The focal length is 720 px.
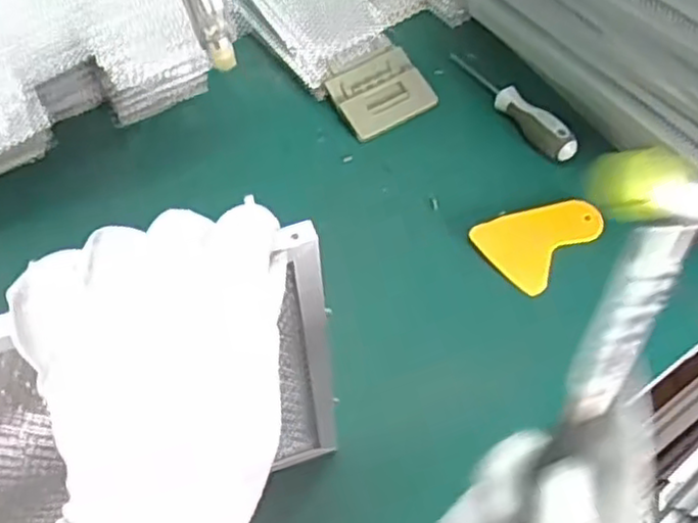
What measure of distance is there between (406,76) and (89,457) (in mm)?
495

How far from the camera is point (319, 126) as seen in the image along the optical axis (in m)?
0.652

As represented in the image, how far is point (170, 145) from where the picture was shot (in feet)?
2.167

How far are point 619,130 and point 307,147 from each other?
259mm

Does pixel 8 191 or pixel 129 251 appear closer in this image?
pixel 129 251

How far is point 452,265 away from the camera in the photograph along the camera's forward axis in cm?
58.3

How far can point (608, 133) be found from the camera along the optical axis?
0.604 meters

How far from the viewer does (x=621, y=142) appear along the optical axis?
59.5cm

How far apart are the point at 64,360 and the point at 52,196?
0.428 meters

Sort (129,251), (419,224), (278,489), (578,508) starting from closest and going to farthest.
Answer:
(129,251) < (578,508) < (278,489) < (419,224)

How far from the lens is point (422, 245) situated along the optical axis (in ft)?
1.936

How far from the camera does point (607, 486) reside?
304mm

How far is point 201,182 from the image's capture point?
2.108 feet

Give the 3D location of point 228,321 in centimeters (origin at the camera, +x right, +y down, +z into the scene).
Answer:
(-4.6, 2.3, 27.2)

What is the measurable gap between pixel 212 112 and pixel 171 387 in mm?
449

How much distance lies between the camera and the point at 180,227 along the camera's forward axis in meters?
0.267

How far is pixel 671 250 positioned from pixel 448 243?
28.4cm

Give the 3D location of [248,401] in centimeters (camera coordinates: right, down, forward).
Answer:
(-3.8, 5.3, 27.4)

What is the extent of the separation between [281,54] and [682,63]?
0.341m

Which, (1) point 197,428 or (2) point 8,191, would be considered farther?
(2) point 8,191

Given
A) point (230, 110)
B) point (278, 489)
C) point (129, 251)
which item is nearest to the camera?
point (129, 251)

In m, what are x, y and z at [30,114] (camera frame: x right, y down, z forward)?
(-0.225, -0.103, 0.502)

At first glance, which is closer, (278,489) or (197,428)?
(197,428)
